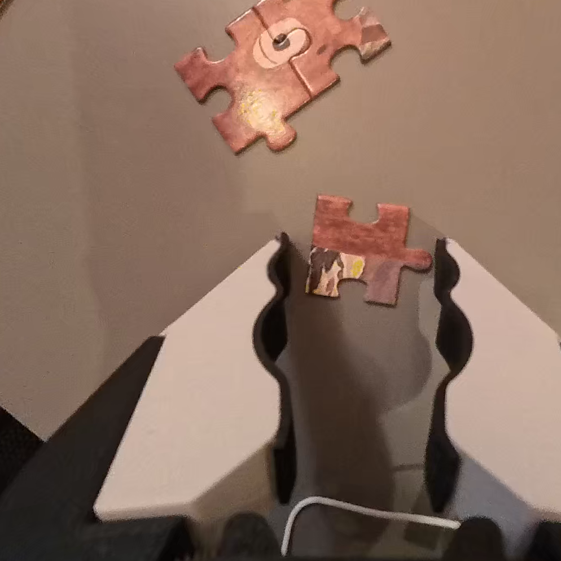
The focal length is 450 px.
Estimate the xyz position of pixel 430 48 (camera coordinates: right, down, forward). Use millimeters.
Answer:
(50, -76, 141)

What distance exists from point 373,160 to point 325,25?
45 mm

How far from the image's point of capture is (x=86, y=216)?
0.17m

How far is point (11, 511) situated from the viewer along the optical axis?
7.0cm

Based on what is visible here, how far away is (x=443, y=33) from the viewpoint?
140 mm

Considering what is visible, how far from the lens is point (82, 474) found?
2.87 inches

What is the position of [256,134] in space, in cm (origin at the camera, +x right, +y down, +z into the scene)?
(-0.5, -4.9, 15.5)

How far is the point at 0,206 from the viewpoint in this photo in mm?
175

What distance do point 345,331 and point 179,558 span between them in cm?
10.3

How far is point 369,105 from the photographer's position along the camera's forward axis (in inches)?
5.81

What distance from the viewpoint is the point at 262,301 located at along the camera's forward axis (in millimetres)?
104

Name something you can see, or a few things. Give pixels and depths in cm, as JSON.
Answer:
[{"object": "matte grey table", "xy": [556, 121], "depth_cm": 13.6}]

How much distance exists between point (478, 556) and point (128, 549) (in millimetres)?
44

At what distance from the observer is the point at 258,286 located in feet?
0.36
